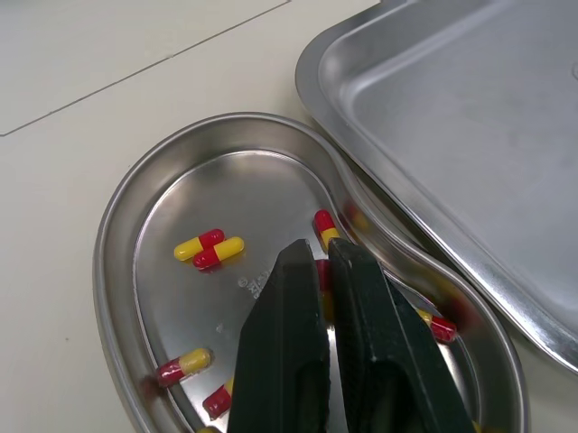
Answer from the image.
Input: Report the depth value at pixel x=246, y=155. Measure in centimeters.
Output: 17.2cm
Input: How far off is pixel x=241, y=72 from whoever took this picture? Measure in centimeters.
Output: 21.4cm
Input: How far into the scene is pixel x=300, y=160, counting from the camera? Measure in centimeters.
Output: 16.9cm
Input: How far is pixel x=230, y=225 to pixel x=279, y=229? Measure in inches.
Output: 0.9in
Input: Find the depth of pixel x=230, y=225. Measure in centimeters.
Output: 16.1cm
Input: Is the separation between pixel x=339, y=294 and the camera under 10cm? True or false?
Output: True
